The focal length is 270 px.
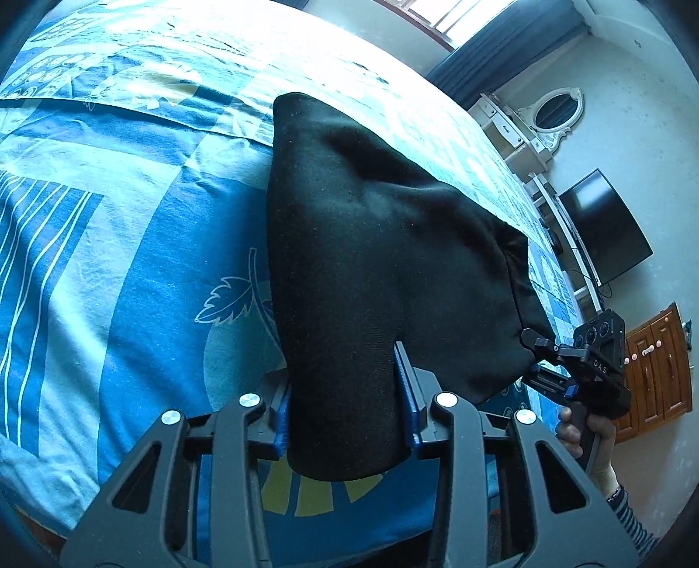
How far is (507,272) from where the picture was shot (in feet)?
0.765

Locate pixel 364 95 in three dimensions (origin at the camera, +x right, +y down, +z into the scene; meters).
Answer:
(0.028, -0.337, 0.403)

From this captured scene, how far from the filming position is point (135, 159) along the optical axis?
0.126m

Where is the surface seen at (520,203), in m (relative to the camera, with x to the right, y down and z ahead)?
(0.589, -0.269, 0.764)

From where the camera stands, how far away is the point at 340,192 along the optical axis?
0.424ft

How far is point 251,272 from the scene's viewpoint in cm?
14.3

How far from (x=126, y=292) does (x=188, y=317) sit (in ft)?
0.117

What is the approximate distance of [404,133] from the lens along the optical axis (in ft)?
1.322

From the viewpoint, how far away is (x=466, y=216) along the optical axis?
0.204m

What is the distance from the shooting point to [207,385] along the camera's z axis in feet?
0.338

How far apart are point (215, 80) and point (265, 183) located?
17.9 centimetres

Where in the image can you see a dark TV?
(605,227)

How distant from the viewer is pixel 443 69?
2068mm

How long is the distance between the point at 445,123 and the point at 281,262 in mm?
803

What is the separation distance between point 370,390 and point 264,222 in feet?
0.402

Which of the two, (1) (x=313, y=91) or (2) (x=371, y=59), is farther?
(2) (x=371, y=59)

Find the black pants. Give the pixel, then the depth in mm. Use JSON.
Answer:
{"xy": [371, 244], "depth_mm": 123}

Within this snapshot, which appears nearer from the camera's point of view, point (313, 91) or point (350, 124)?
point (350, 124)

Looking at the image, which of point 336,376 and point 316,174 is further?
point 316,174

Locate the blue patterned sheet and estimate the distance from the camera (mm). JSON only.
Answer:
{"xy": [131, 262], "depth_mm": 104}
